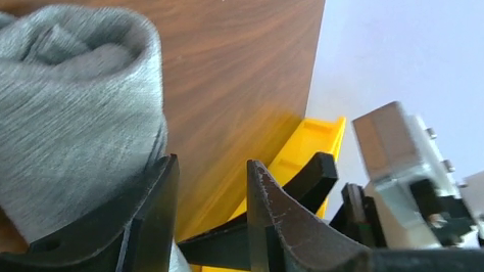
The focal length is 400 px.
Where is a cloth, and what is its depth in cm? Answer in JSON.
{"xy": [48, 95], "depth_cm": 10.1}
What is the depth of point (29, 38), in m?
0.11
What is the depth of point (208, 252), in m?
0.26
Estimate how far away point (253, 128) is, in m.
0.38
